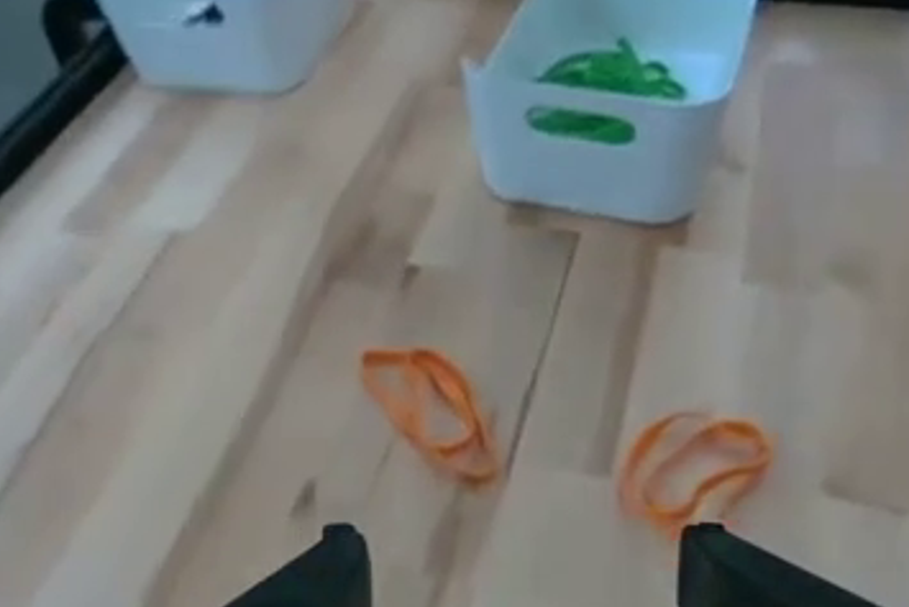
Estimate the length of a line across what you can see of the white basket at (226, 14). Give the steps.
Physical size ≈ 16.4 cm
Edge pixels: (108, 19), (346, 19)
Apparent size = 346 − 108 = 238 px
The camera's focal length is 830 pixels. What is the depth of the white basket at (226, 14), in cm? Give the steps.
Depth = focal length × physical size / apparent size = 830 × 16.4 / 238 = 57.2 cm
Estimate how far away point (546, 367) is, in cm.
40.5
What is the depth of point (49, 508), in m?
0.374
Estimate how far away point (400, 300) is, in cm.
43.9
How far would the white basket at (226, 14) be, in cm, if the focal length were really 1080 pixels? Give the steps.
Depth = focal length × physical size / apparent size = 1080 × 16.4 / 238 = 74.4 cm
